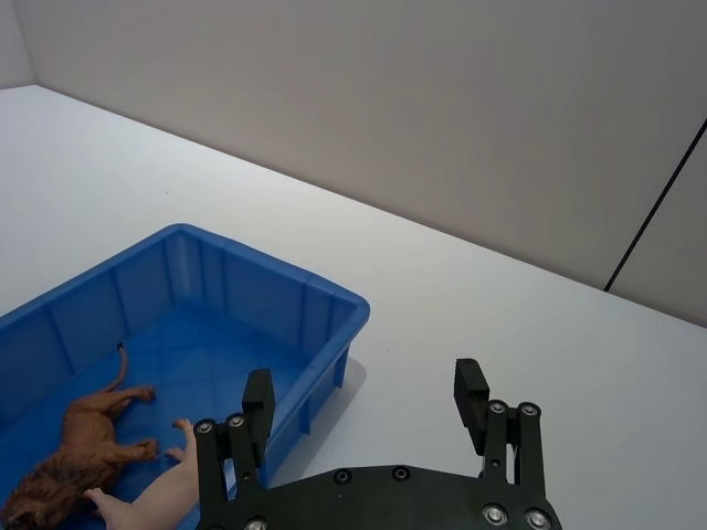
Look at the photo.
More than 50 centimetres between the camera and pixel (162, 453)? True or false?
false
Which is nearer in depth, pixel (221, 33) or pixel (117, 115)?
pixel (221, 33)
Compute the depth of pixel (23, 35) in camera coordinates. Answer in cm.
74.2
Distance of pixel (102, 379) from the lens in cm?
30.4
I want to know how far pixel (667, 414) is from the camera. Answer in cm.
35.0
